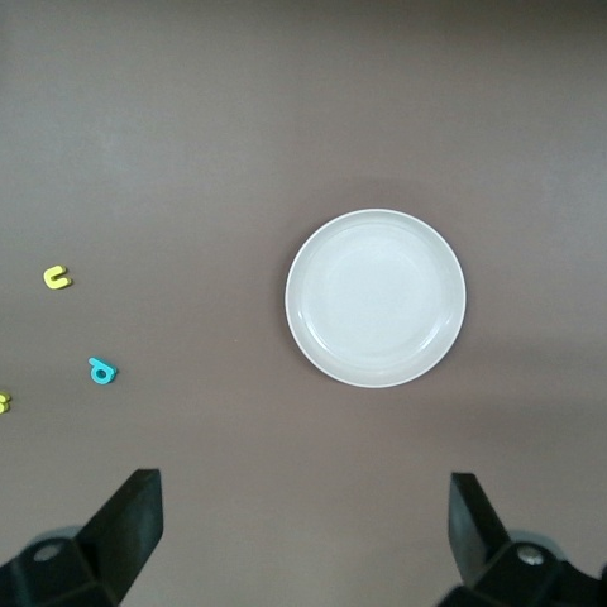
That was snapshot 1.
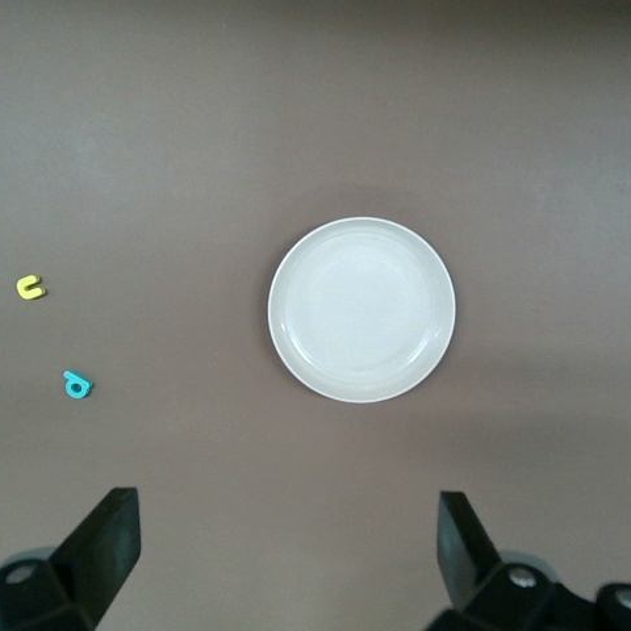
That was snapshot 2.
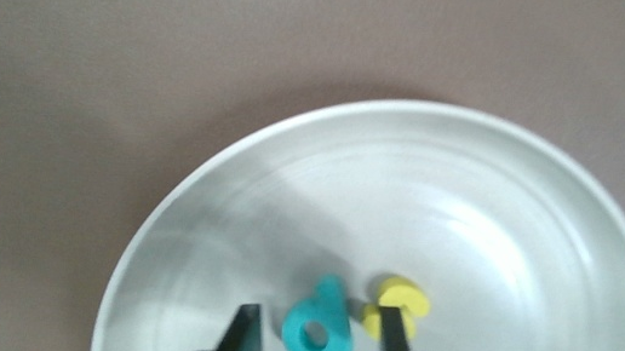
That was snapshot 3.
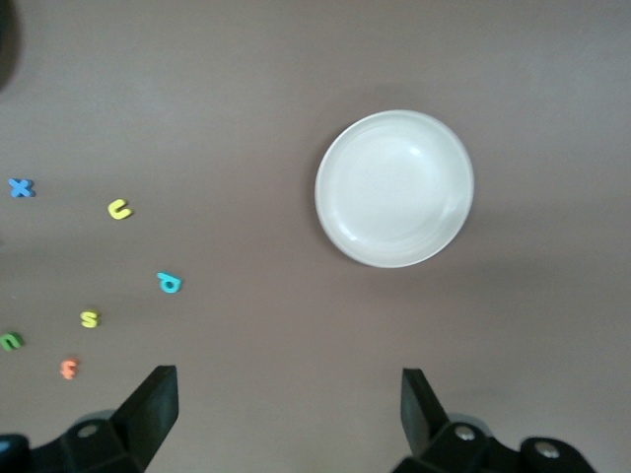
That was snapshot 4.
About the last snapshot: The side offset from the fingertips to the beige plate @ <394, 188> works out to 11.4 cm to the right.
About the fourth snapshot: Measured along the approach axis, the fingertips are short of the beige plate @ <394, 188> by 34.6 cm.
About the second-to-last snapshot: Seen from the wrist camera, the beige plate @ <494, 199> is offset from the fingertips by 6.2 cm to the right.
